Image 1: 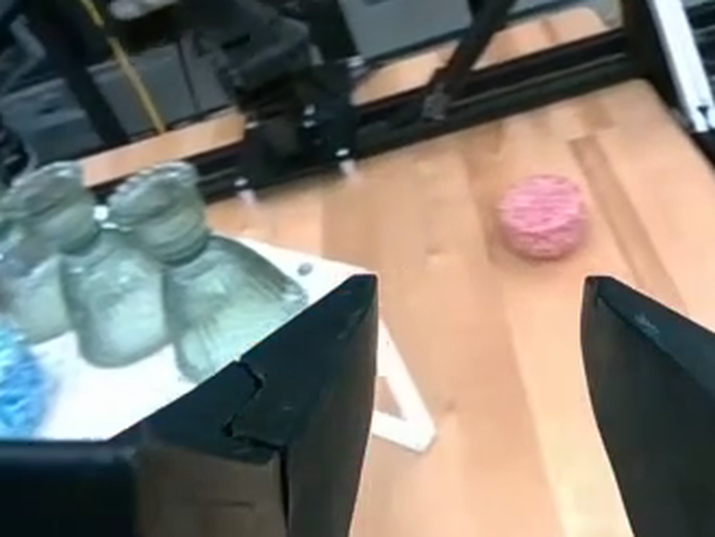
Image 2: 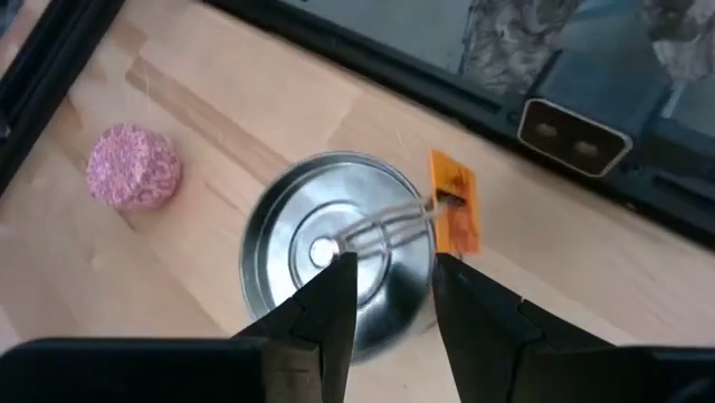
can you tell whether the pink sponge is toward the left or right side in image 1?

right

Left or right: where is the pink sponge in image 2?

left

